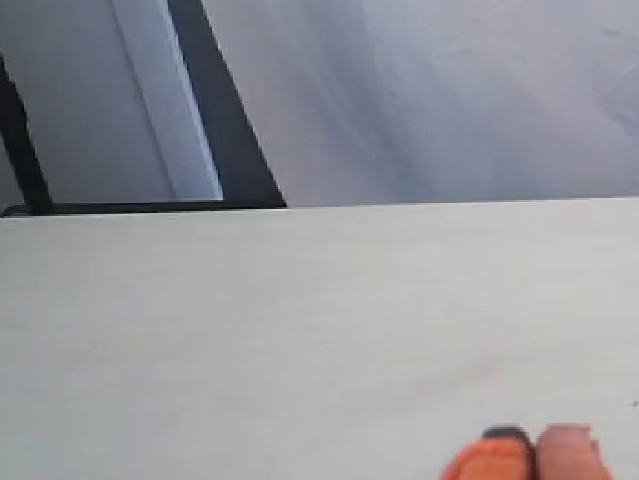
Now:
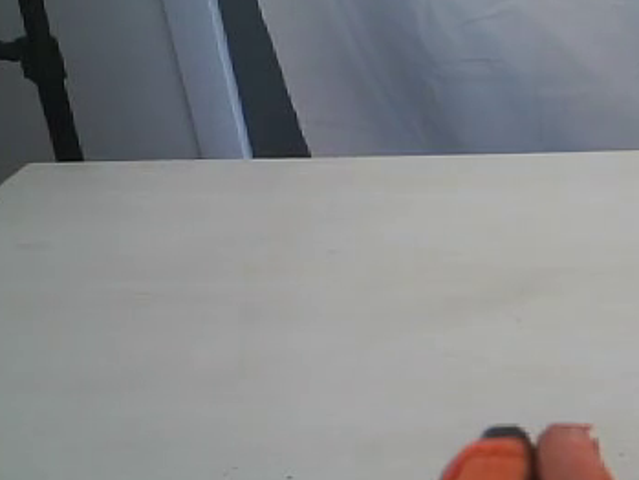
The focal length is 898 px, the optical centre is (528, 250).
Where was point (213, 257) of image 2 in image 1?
[192, 336]
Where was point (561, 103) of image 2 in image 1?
[516, 133]
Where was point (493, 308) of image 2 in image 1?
[456, 393]
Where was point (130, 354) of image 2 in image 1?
[125, 453]
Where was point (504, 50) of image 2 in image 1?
[460, 85]
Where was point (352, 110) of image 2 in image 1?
[313, 138]
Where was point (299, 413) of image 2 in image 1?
out of view
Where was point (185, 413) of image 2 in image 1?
out of view
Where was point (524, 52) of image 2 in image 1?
[479, 87]
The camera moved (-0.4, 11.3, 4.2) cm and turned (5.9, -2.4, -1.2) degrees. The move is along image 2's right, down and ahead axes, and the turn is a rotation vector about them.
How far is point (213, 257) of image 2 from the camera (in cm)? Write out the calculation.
Same point in image 1: (192, 336)
Lens distortion: small
Corrected for the turn = (192, 336) rotated by (-5.9, 2.4, 1.2) degrees = (227, 422)
Shift in y = 422 - 257 = 165 px
Pixels from centre = 422 - 250 = 172 px
Depth = (focal length * move down - pixels from centre * move ahead) / shift = (898 * 11.3 - 172 * 4.2) / 165 = (10147.4 - 722.4) / 165 = 9425 / 165 = 57.1 cm
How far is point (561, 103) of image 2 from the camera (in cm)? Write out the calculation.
Same point in image 1: (516, 133)
Lens distortion: small
Corrected for the turn = (516, 133) rotated by (-5.9, 2.4, 1.2) degrees = (555, 226)
Shift in y = 226 - 103 = 123 px
Pixels from centre = 226 - 250 = -24 px
Depth = (focal length * move down - pixels from centre * move ahead) / shift = (898 * 11.3 - (-24) * 4.2) / 123 = (10147.4 - (-100.8)) / 123 = 10248.2 / 123 = 83.3 cm
